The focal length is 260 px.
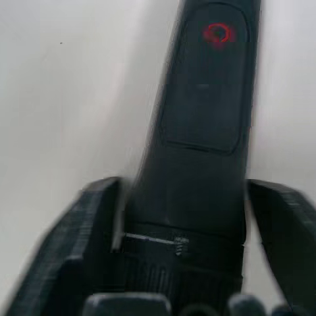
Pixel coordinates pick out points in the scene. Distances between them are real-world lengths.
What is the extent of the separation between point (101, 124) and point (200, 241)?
6.1cm

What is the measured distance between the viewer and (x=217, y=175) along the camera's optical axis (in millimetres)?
82

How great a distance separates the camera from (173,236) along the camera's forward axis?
2.98 inches

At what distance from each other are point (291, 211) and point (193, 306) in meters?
0.036

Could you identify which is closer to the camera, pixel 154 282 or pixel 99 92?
pixel 154 282

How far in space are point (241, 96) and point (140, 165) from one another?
0.150 feet

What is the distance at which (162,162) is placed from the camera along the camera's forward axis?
8.4 centimetres

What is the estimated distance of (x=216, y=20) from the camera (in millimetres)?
97

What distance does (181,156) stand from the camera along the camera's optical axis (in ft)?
0.276

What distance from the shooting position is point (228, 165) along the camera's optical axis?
8.3 centimetres

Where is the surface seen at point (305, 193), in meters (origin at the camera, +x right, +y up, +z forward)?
(0.056, -0.014, 0.094)

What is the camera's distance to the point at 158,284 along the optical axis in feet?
0.234

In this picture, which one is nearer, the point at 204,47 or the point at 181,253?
the point at 181,253

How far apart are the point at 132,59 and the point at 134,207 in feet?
0.227

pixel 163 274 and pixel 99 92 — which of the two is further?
pixel 99 92

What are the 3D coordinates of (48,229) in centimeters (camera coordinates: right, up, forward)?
(-2.7, -1.8, 6.6)

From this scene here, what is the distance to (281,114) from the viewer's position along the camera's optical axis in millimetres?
105
